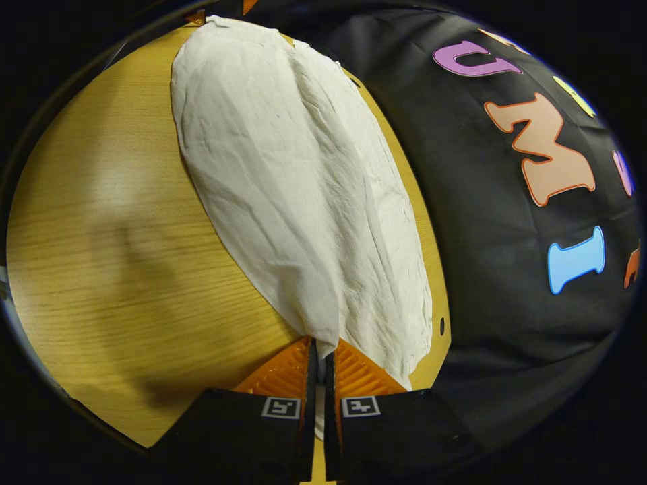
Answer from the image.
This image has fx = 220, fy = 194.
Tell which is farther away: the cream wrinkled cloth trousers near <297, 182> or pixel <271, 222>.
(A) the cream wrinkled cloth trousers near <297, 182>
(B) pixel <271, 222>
A
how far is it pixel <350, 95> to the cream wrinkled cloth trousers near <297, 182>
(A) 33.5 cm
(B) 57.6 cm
A
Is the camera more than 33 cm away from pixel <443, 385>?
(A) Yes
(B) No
A
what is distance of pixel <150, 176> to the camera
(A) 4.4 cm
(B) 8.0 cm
B
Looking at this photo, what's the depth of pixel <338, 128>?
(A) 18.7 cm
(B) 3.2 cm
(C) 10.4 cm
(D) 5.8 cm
A
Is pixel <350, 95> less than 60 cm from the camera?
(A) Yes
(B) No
A
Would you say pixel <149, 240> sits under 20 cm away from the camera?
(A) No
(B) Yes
B
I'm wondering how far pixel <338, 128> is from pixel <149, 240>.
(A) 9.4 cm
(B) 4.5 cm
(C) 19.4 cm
C
